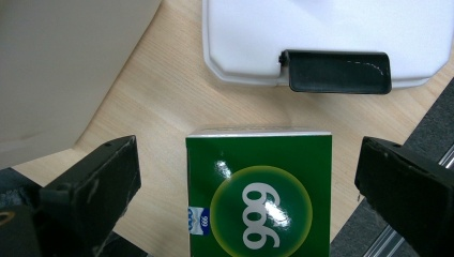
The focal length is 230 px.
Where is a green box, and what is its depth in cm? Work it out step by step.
Pixel: (259, 168)
Edges: (188, 192), (330, 192)
Apparent size = 330 − 188 = 142 px
Actual size ≈ 7.5 cm
Distance = focal length × actual size ÷ apparent size = 230 × 7.5 ÷ 142 = 12.1 cm
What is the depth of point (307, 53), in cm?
15.4
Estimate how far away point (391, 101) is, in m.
0.194
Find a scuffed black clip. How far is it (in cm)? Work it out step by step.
Pixel: (346, 72)
Edges: (288, 71), (389, 73)
Apparent size = √((389 − 288)² + (73 − 71)²) = 101 px
Actual size ≈ 6.7 cm
Distance = focal length × actual size ÷ apparent size = 230 × 6.7 ÷ 101 = 15.3 cm
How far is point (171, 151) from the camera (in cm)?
20.0
